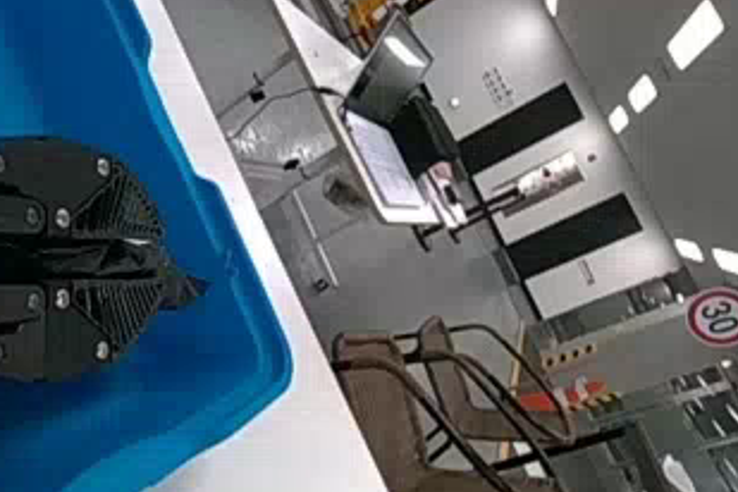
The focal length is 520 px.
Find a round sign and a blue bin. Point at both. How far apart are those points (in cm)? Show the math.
Round sign: at (722, 316), depth ≈ 402.1 cm
Blue bin: at (22, 46), depth ≈ 30.2 cm
Offset across the image ≈ 331.9 cm
Depth offset = 402.1 - 30.2 = 371.9 cm
Distance = sqrt(offset across the image^2 + depth offset^2) = sqrt(331.9^2 + 371.9^2) = 498.5 cm
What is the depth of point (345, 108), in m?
1.133
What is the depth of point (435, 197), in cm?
161.4
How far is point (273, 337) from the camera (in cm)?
26.9
